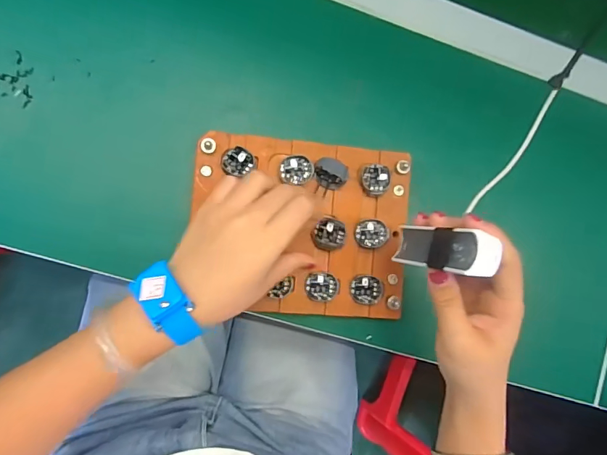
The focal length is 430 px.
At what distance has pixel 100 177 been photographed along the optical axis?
395mm

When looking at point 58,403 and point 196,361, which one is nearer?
point 58,403

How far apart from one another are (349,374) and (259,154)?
0.319m

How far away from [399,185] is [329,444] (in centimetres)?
30.4

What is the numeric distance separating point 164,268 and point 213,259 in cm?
3.3

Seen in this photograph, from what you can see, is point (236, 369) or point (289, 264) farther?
point (236, 369)

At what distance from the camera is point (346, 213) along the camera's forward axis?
15.22 inches

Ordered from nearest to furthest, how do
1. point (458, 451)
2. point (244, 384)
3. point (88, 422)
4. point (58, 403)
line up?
point (58, 403) < point (458, 451) < point (88, 422) < point (244, 384)

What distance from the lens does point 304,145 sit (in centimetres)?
38.1

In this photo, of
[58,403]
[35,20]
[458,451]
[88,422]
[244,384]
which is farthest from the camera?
[244,384]

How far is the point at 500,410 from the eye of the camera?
313mm

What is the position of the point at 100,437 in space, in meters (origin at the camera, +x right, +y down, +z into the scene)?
(-0.205, 0.212, 0.435)

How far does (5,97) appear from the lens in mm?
353

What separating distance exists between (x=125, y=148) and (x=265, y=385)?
296 millimetres

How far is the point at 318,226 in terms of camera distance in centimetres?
37.3

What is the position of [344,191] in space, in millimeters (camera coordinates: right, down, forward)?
(37, -32, 383)

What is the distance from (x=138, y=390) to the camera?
1.535ft

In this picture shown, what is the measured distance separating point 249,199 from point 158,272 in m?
0.079

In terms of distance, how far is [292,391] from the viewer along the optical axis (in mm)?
489

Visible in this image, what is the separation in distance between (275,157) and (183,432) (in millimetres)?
275

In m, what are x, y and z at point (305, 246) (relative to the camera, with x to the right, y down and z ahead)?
(0.002, 0.017, 0.378)

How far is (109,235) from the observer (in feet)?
1.327
